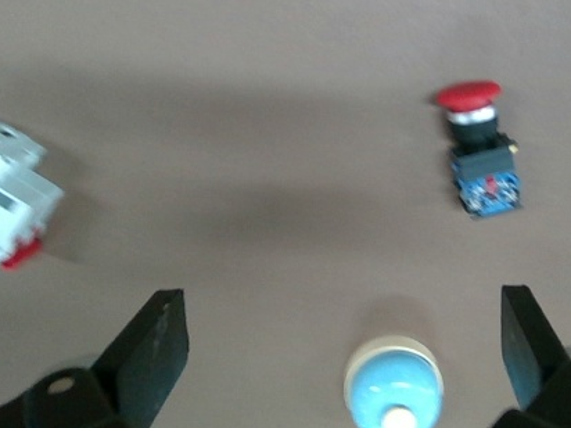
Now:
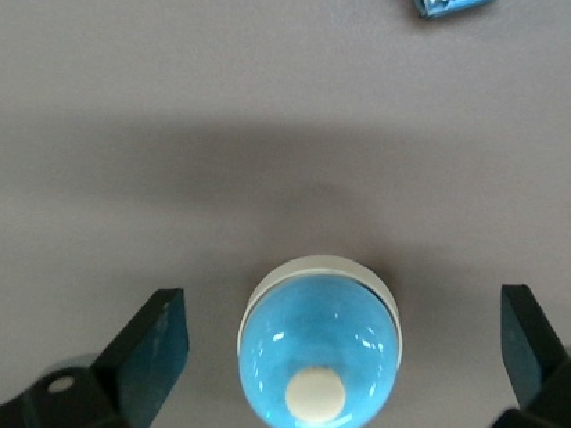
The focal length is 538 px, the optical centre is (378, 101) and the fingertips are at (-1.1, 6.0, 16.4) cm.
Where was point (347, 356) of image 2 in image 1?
[413, 400]
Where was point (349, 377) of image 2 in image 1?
[414, 411]
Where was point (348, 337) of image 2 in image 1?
[412, 388]
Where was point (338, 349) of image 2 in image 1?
[408, 396]
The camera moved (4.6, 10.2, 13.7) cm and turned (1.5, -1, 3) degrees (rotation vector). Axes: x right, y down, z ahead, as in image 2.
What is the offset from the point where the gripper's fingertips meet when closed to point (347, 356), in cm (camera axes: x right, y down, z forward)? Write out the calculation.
Same point in image 1: (413, 400)
Lens distortion: small
Corrected for the turn = (413, 400) rotated by (-1.5, 1, -3) degrees = (439, 417)
Disparity in x = 439 - 347 = 92 px
Pixels from centre = 439 - 378 = 61 px
Depth = (focal length * move right - pixels from centre * move ahead) / disparity = (538 * 4.6 - 61 * 13.7) / 92 = (2474.8 - 835.7) / 92 = 1639.1 / 92 = 17.8 cm
Right of the camera = (x - centre x) * depth / focal length = (347 - 378) * 17.8 / 538 = -1.0 cm
Down from the camera = (y - centre y) * depth / focal length = (356 - 101) * 17.8 / 538 = 8.4 cm
From the fingertips = (right, down, depth) - fingertips = (-1.0, 8.4, 17.8) - (-1.1, 6.0, 16.4) = (0.1, 2.4, 1.4) cm
Would closing now pinch that exact spot? no
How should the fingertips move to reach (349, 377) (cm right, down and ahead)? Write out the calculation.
Same point in image 1: (414, 411)
Lens distortion: small
Corrected for the turn = (414, 411) rotated by (-1.5, 1, -3) degrees = (441, 428)
Disparity in x = 441 - 349 = 92 px
Pixels from centre = 441 - 378 = 63 px
Depth = (focal length * move right - pixels from centre * move ahead) / disparity = (538 * 4.6 - 63 * 13.7) / 92 = (2474.8 - 863.1) / 92 = 1611.7 / 92 = 17.5 cm
Right of the camera = (x - centre x) * depth / focal length = (349 - 378) * 17.5 / 538 = -0.9 cm
Down from the camera = (y - centre y) * depth / focal length = (377 - 101) * 17.5 / 538 = 9.0 cm
From the fingertips = (right, down, depth) - fingertips = (-0.9, 9.0, 17.5) - (-1.1, 6.0, 16.4) = (0.2, 3.0, 1.1) cm
Would closing now pinch that exact spot? no
